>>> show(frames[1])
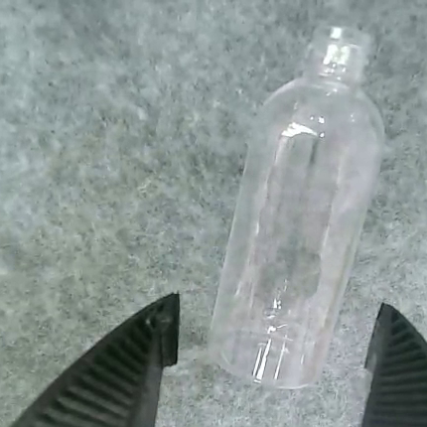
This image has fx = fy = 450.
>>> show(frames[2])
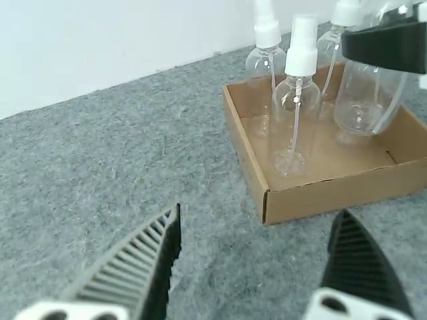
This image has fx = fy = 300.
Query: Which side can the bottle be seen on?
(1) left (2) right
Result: 2
